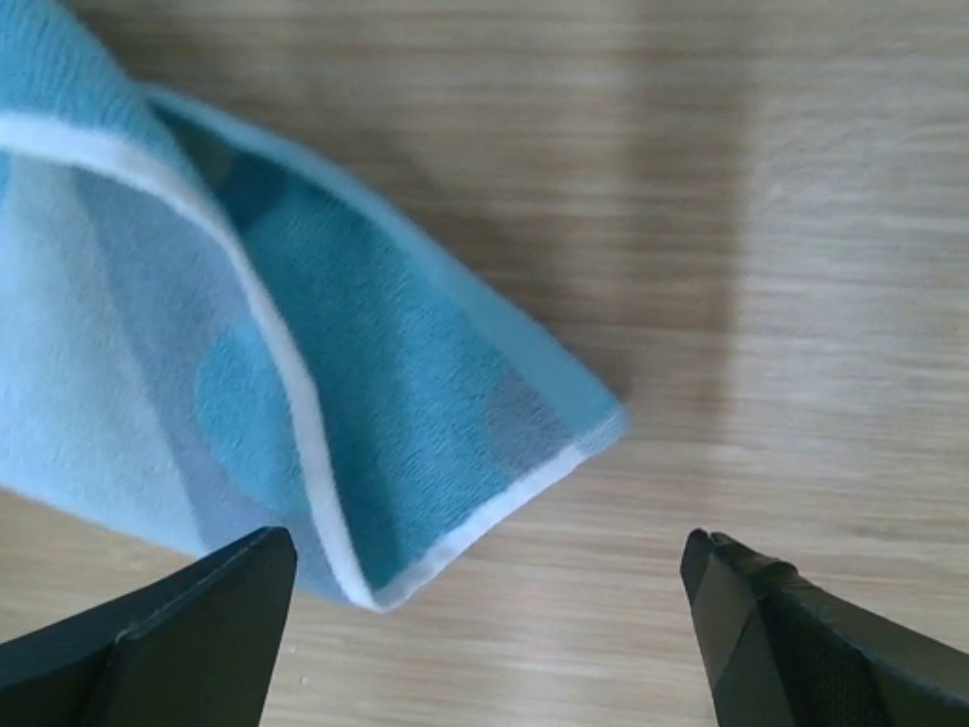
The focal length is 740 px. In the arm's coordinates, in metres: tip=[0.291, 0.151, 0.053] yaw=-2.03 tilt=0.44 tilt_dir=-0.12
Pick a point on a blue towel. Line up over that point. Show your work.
Blue towel: at (179, 320)
Going straight down, the gripper lands at: (496, 507)
Offset right in the image ≈ -0.067 m
Offset up in the image ≈ 0.038 m
Image right, in the arm's axes = (cos(yaw), sin(yaw)) = (cos(-2.03), sin(-2.03)) = (-0.443, -0.896)
Image up, in the arm's axes = (-sin(yaw), cos(yaw)) = (0.896, -0.443)
Move = offset right × image right + offset up × image up = -0.067 × (-0.443, -0.896) + 0.038 × (0.896, -0.443) = (0.064, 0.043) m
New position = tip + move = (0.291, 0.151) + (0.064, 0.043) = (0.355, 0.194) m
Distance to move = √(0.064² + 0.043²) = 0.077 m
Lined up to begin with (within 0.02 m)? 0.077 ≥ 0.02, so no
